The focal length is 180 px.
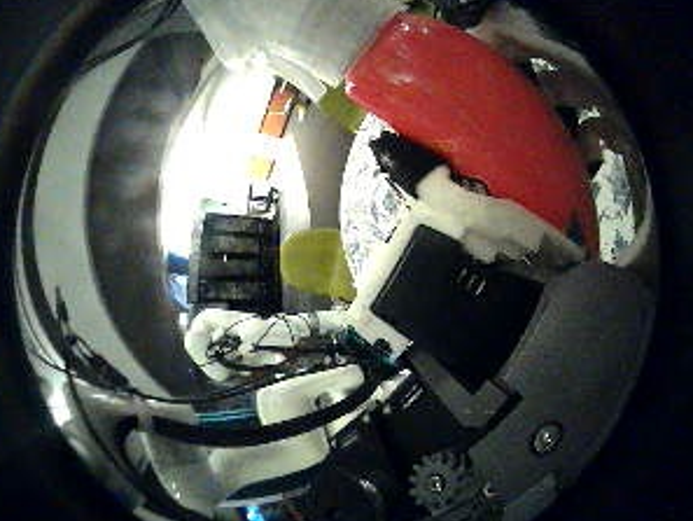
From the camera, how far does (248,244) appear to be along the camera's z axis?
3.843 metres

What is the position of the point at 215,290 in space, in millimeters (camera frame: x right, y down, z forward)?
(-2994, 706, 3425)

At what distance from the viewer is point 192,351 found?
0.376 meters

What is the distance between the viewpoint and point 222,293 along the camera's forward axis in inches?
138.98

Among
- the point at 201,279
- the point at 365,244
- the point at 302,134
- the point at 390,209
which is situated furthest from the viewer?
the point at 302,134

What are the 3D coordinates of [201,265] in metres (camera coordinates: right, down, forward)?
(-3.198, 0.105, 3.194)

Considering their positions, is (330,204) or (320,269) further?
(330,204)

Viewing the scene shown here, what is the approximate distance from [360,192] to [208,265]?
4.123 meters

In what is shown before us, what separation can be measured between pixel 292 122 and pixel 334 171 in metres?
3.793

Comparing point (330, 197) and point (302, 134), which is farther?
point (302, 134)

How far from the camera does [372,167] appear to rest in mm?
590

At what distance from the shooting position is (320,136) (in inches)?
116.04

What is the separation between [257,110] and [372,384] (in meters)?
6.121

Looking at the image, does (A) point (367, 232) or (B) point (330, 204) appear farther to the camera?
(B) point (330, 204)

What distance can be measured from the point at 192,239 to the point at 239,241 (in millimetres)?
1072

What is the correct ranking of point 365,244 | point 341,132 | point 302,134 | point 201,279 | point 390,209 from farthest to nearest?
point 302,134 → point 201,279 → point 341,132 → point 365,244 → point 390,209

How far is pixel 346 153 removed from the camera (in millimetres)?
2282

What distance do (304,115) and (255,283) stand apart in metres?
4.602

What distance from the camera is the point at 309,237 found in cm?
118.4

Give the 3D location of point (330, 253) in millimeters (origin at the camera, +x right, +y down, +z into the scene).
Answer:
(-120, -52, 1306)

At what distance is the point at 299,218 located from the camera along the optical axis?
11.057ft

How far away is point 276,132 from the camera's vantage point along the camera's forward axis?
426.2cm

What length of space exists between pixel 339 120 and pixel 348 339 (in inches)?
58.42
